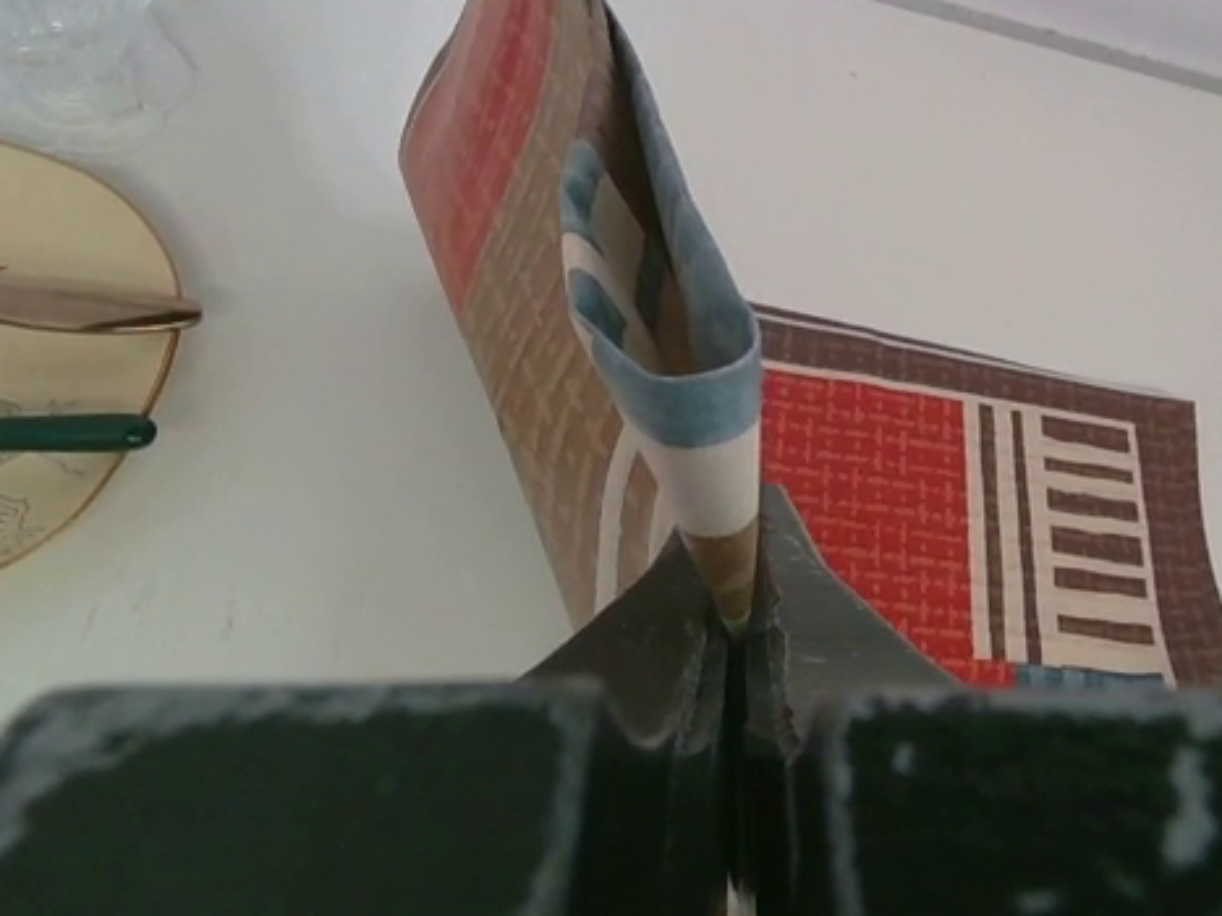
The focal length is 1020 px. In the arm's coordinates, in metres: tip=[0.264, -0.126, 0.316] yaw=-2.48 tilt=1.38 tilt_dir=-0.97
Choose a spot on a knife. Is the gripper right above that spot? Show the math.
Knife: at (48, 307)
Spot straight below the gripper: (524, 771)
Offset right in the picture: about -0.210 m
Offset up in the picture: about 0.166 m
Picture right, in the arm's axes = (cos(yaw), sin(yaw)) = (cos(-2.48), sin(-2.48)) = (-0.789, -0.614)
Picture up, in the arm's axes = (-sin(yaw), cos(yaw)) = (0.614, -0.789)
Move = offset right * picture right + offset up * picture up = -0.210 * (-0.789, -0.614) + 0.166 * (0.614, -0.789) = (0.268, -0.002) m
Goal = tip + move = (0.264, -0.126) + (0.268, -0.002) = (0.532, -0.128) m
Length of the move = sqrt(0.268^2 + (-0.002)^2) = 0.268 m
Lined up (within 0.02 m)? 0.268 >= 0.02, so no
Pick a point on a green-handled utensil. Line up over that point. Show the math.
Green-handled utensil: at (30, 433)
Spot straight below the gripper: (524, 771)
Offset right in the picture: about -0.197 m
Offset up in the picture: about 0.108 m
Picture right, in the arm's axes = (cos(yaw), sin(yaw)) = (cos(-2.48), sin(-2.48)) = (-0.789, -0.614)
Picture up, in the arm's axes = (-sin(yaw), cos(yaw)) = (0.614, -0.789)
Move = offset right * picture right + offset up * picture up = -0.197 * (-0.789, -0.614) + 0.108 * (0.614, -0.789) = (0.222, 0.036) m
Goal = tip + move = (0.264, -0.126) + (0.222, 0.036) = (0.486, -0.090) m
Length of the move = sqrt(0.222^2 + 0.036^2) = 0.225 m
Lined up before moving (within 0.02 m)? 0.225 >= 0.02, so no
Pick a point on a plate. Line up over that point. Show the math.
Plate: at (1, 210)
Spot straight below the gripper: (524, 771)
Offset right in the picture: about -0.242 m
Offset up in the picture: about 0.213 m
Picture right, in the arm's axes = (cos(yaw), sin(yaw)) = (cos(-2.48), sin(-2.48)) = (-0.789, -0.614)
Picture up, in the arm's axes = (-sin(yaw), cos(yaw)) = (0.614, -0.789)
Move = offset right * picture right + offset up * picture up = -0.242 * (-0.789, -0.614) + 0.213 * (0.614, -0.789) = (0.322, -0.019) m
Goal = tip + move = (0.264, -0.126) + (0.322, -0.019) = (0.586, -0.145) m
Length of the move = sqrt(0.322^2 + (-0.019)^2) = 0.323 m
Lined up before moving (within 0.02 m)? 0.323 >= 0.02, so no
